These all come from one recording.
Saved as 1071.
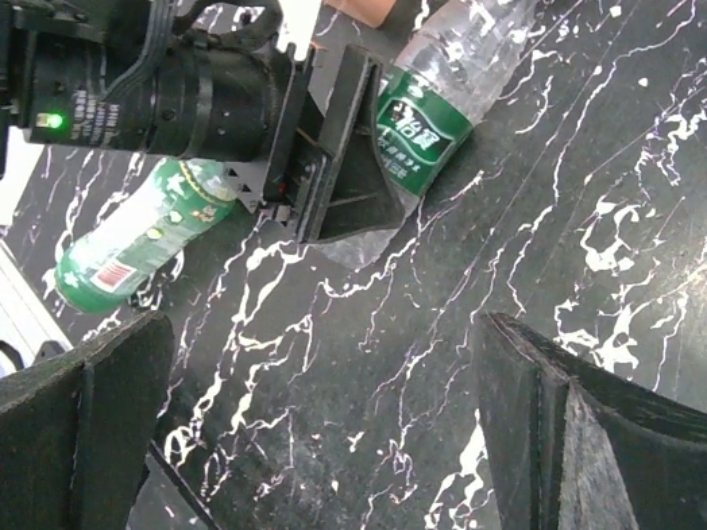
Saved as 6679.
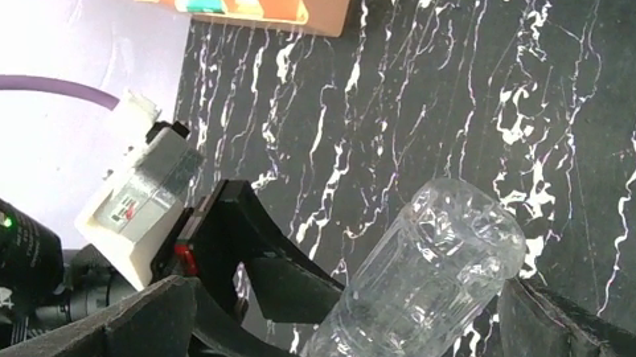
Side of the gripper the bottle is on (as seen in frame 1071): left
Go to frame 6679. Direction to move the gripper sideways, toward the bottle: right.
